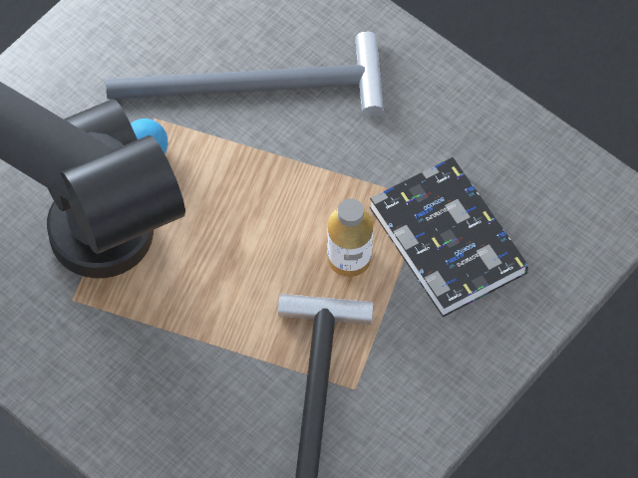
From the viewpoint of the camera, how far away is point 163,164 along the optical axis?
233.6 centimetres

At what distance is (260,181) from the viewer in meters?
2.694

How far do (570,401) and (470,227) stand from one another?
911 millimetres

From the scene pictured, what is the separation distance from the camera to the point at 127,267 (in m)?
2.622

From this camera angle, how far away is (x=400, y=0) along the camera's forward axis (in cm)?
384.8

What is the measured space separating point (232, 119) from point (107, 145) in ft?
1.225

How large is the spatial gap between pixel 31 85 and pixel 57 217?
218mm

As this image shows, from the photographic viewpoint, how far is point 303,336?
2.593 metres

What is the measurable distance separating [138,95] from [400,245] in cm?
38.5

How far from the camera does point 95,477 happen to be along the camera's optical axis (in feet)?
8.225

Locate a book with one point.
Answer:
(448, 236)

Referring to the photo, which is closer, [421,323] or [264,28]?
[421,323]

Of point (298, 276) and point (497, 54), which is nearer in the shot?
point (298, 276)

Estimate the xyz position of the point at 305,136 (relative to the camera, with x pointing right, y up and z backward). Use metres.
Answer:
(-0.017, 0.126, -2.725)

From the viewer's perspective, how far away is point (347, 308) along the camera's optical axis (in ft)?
8.468

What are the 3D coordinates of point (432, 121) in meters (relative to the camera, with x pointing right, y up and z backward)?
(0.140, 0.145, -2.736)

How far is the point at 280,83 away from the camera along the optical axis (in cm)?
273.9
